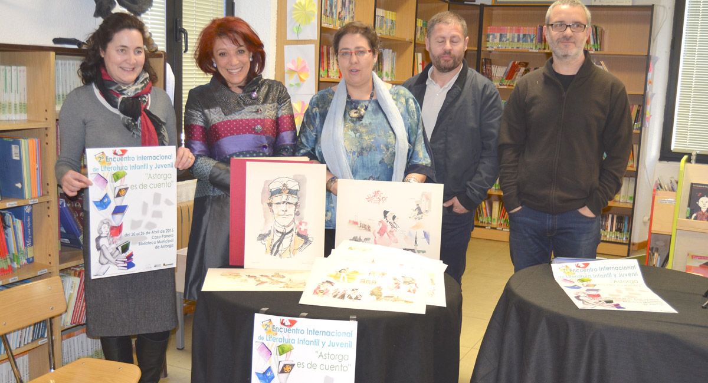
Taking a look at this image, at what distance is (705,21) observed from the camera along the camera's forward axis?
6164mm

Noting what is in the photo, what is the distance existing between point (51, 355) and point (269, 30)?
265 centimetres

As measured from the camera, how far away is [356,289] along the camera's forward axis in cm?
187

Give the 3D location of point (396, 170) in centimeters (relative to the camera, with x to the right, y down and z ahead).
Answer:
(17, -8, 245)

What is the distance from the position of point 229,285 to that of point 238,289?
0.16 feet

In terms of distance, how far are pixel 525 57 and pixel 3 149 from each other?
17.8ft

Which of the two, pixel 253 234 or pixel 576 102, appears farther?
pixel 576 102

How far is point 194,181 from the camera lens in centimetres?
412

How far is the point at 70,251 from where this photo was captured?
10.2ft

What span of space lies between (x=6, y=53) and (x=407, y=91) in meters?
1.82

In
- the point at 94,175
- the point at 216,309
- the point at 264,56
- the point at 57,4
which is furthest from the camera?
the point at 57,4

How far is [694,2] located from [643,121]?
1316 mm

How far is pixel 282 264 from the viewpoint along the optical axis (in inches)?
83.8

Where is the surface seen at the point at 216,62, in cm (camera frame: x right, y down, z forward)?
(-56, -53, 252)

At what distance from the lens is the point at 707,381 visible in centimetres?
164

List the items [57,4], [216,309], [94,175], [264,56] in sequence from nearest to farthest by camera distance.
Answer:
1. [216,309]
2. [94,175]
3. [264,56]
4. [57,4]

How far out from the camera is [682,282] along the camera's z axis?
217cm

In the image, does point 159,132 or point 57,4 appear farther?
point 57,4

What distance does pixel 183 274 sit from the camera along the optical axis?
337 centimetres

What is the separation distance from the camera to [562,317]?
1.80 metres

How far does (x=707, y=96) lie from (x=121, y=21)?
5.89m

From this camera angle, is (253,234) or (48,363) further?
(48,363)

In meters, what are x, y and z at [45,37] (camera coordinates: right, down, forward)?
(-1.55, -0.77, 3.11)
